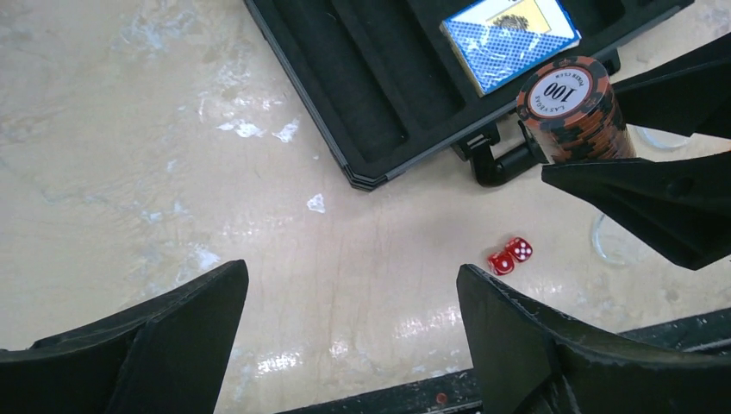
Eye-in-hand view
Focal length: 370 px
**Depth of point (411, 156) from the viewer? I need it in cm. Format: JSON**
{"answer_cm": 29.1}

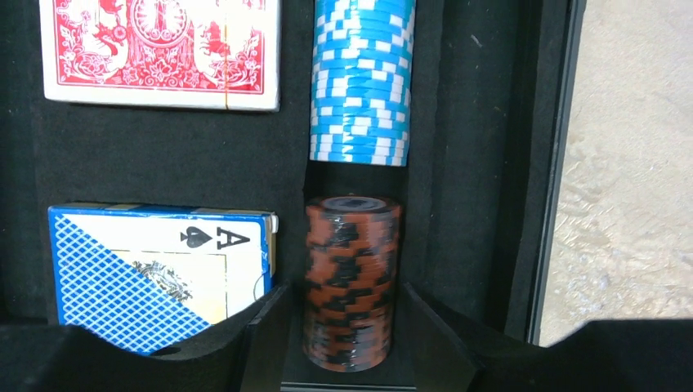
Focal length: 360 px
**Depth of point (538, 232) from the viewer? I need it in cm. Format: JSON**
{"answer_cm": 15.5}

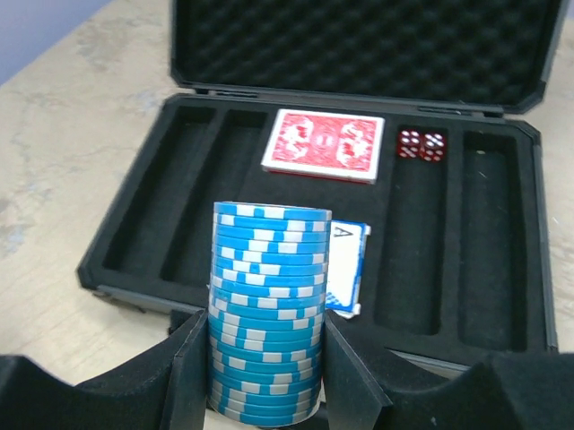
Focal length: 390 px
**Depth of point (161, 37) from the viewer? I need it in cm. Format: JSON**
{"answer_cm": 52.7}

